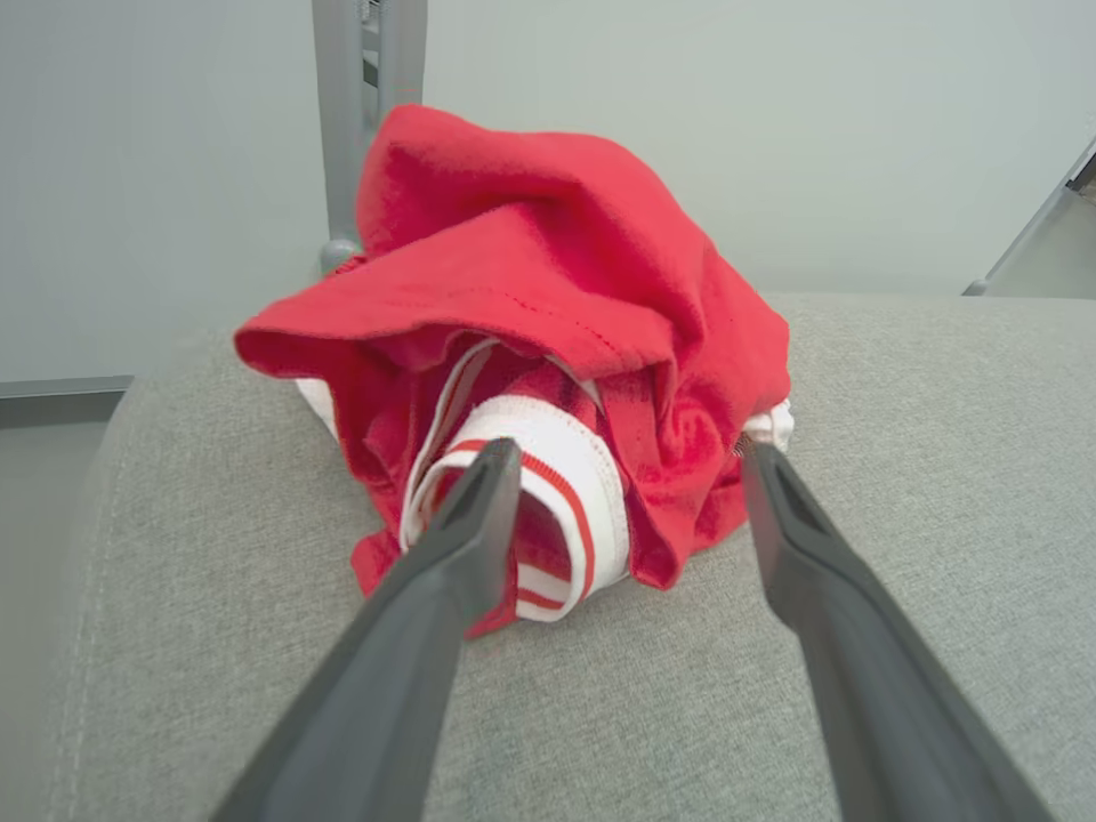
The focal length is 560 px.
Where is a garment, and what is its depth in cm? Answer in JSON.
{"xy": [541, 317], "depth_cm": 13.9}
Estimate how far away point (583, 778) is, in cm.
15.6
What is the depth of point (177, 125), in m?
0.415
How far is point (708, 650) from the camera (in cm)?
18.8
